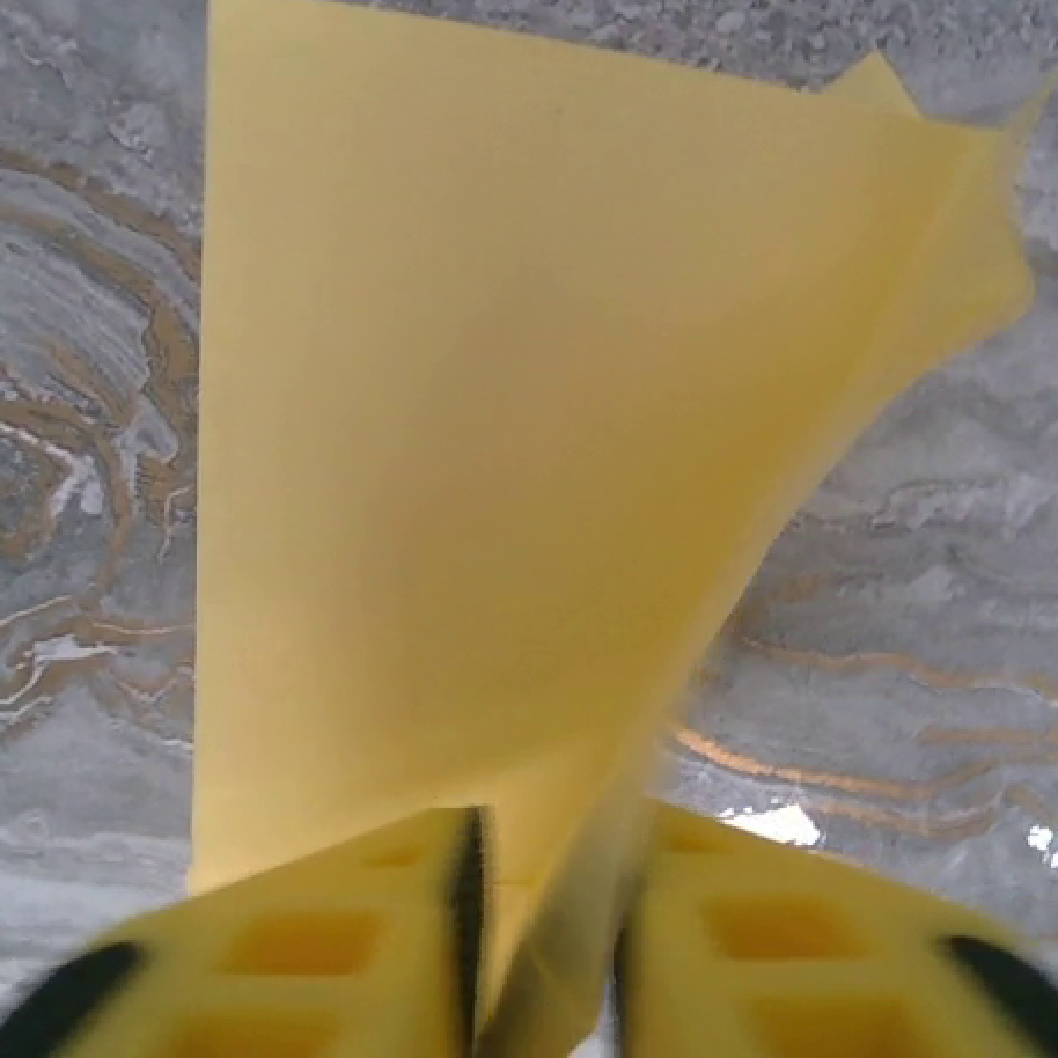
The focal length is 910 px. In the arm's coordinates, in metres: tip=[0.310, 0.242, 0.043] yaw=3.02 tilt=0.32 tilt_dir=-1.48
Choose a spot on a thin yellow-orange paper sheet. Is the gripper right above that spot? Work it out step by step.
Thin yellow-orange paper sheet: pixel (559, 306)
Where the gripper would land: (556, 738)
Offset right in the picture: about 0.001 m
Offset up in the picture: about 0.058 m
Picture right, in the arm's axes = (cos(yaw), sin(yaw)) = (cos(3.02), sin(3.02)) = (-0.993, 0.121)
Picture up, in the arm's axes = (-sin(yaw), cos(yaw)) = (-0.121, -0.993)
Move = offset right * picture right + offset up * picture up = 0.001 * (-0.993, 0.121) + 0.058 * (-0.121, -0.993) = (-0.008, -0.057) m
Goal = tip + move = (0.310, 0.242) + (-0.008, -0.057) = (0.302, 0.185) m
Length of the move = sqrt((-0.008)^2 + (-0.057)^2) = 0.058 m
Lined up (within 0.02 m)? 0.058 >= 0.02, so no
